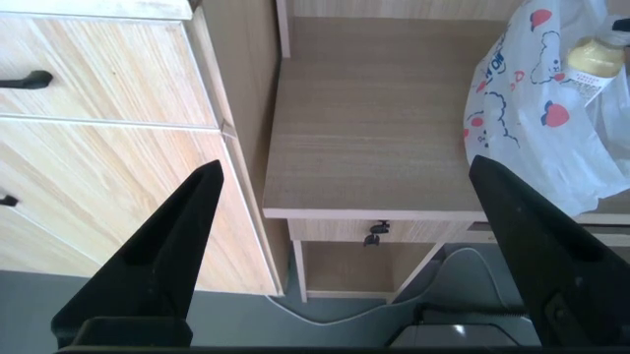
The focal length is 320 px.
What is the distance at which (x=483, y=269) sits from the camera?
1125 millimetres

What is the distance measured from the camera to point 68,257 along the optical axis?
2.813ft

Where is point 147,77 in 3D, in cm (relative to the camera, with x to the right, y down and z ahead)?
(-16.3, -10.9, 32.2)

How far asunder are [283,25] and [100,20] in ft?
1.137

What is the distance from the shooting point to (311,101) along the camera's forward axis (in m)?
0.560

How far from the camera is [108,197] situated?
542mm

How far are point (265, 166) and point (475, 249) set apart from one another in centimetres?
91.9

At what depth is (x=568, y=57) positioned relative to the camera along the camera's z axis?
0.435m

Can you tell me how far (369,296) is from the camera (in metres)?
1.037

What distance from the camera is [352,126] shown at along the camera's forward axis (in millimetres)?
531

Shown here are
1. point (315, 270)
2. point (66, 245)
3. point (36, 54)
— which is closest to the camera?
point (36, 54)

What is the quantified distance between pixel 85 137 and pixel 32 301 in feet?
3.395

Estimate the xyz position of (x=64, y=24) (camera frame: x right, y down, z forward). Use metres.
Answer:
(-0.214, -0.142, 0.282)

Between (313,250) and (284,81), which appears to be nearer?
(284,81)

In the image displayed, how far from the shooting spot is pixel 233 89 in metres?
0.382

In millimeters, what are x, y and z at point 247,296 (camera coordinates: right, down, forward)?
(-213, 356, 1077)

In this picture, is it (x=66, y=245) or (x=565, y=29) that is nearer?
(x=565, y=29)

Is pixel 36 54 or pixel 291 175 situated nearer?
pixel 36 54

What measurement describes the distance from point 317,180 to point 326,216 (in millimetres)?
54

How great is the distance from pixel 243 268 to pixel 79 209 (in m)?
0.361

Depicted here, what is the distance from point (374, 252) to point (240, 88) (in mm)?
768

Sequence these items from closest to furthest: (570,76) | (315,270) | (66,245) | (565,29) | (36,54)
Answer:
(36,54) < (570,76) < (565,29) < (66,245) < (315,270)

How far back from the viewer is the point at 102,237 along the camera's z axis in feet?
2.284
